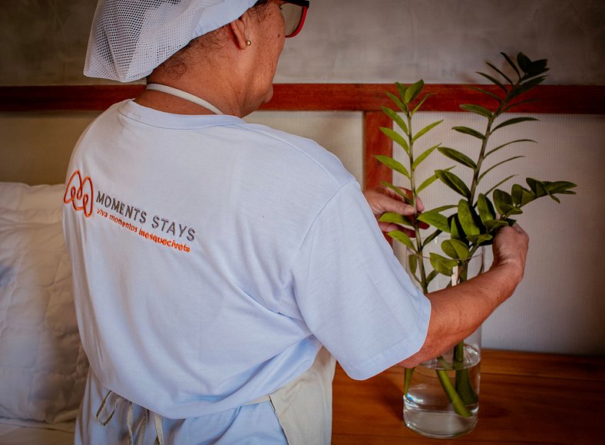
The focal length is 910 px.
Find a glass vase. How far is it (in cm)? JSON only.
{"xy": [449, 370], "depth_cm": 136.3}
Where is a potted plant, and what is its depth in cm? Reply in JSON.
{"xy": [459, 231], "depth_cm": 136.1}
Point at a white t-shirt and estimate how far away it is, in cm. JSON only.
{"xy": [226, 260], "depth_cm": 104.5}
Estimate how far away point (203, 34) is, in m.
1.07
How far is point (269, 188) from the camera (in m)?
1.02
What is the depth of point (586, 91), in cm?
153.5
